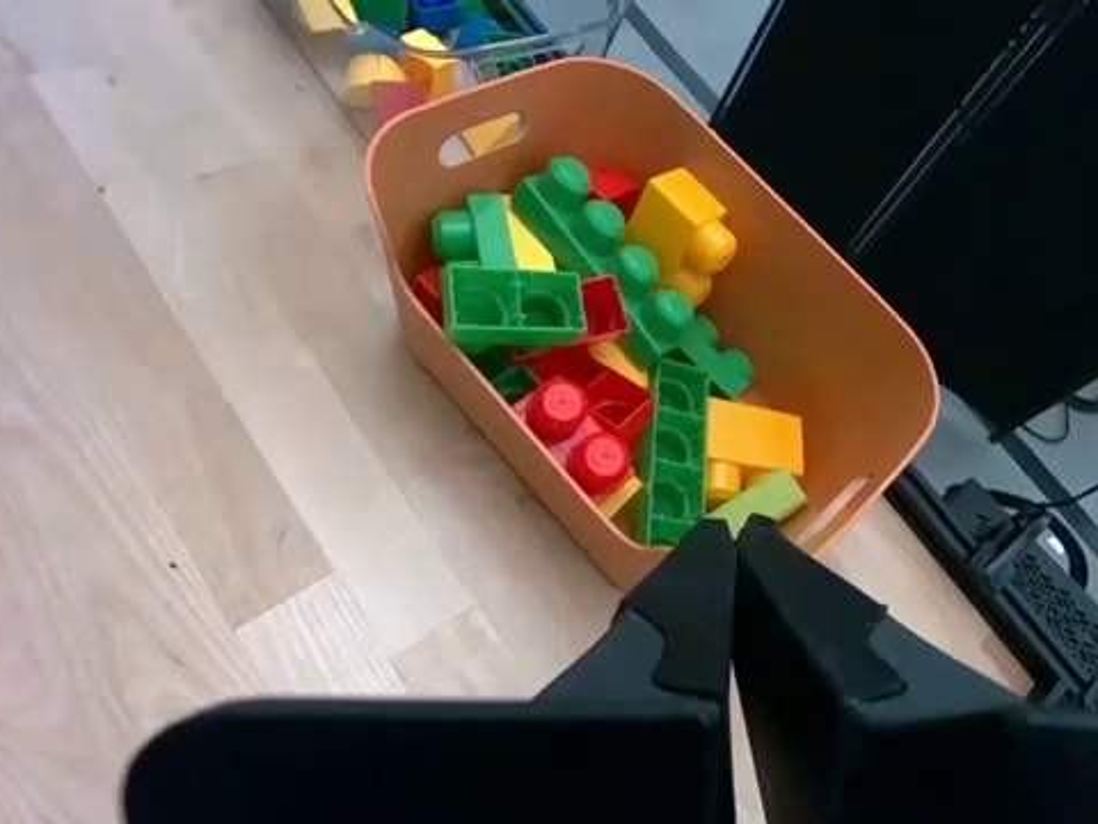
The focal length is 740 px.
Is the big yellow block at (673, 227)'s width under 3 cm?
No.
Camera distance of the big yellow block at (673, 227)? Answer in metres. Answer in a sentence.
The big yellow block at (673, 227) appears at a camera distance of 0.412 m.
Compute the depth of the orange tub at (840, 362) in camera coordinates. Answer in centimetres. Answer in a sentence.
The orange tub at (840, 362) has a depth from the camera of 41.5 cm.
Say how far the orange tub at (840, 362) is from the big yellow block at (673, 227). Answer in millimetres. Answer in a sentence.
A string stretched from the orange tub at (840, 362) to the big yellow block at (673, 227) would measure 120 mm.
